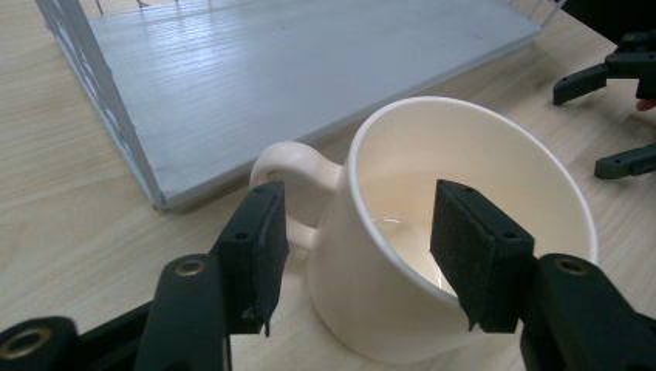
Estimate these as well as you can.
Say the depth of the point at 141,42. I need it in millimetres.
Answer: Approx. 219 mm.
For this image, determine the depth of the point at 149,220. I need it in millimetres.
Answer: Approx. 171 mm.
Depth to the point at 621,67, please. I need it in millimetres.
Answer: Approx. 271 mm.
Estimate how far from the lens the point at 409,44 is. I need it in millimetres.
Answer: Approx. 282 mm.
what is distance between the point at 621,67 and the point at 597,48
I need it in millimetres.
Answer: Approx. 154 mm.
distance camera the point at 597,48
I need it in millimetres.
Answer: Approx. 388 mm.
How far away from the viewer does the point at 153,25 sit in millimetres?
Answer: Approx. 231 mm.
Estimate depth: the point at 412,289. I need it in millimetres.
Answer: Approx. 86 mm.
